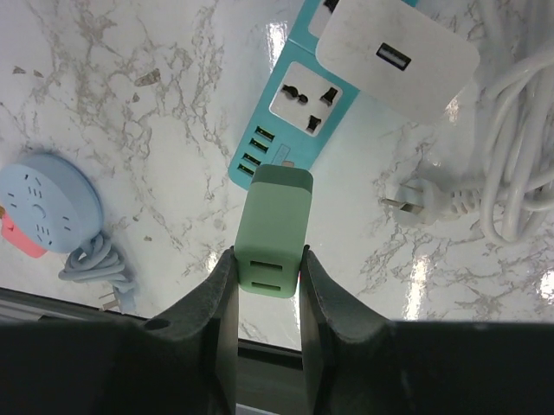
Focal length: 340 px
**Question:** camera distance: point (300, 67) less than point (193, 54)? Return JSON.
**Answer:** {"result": true}

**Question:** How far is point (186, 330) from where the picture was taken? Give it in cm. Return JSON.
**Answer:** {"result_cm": 6.5}

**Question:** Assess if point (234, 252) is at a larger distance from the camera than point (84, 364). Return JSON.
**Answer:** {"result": true}

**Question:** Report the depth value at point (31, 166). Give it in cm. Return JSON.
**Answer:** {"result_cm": 30.4}

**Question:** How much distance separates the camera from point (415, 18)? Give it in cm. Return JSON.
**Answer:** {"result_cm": 11.5}

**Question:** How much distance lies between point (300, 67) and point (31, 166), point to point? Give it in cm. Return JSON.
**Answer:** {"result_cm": 26.6}

